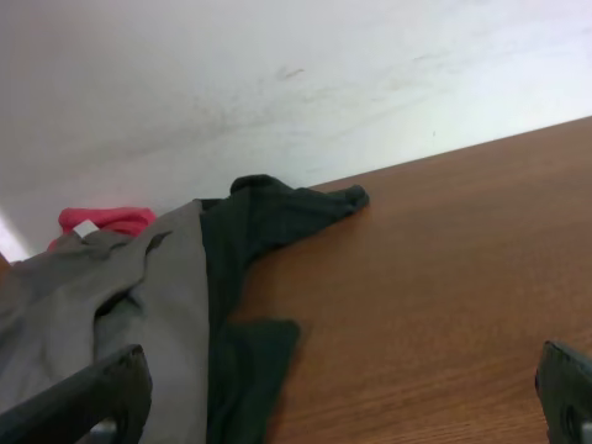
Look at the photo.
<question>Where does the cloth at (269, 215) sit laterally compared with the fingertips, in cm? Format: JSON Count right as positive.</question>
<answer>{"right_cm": -9.0}</answer>
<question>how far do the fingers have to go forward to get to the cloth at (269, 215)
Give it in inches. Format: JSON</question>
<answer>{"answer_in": 13.8}</answer>
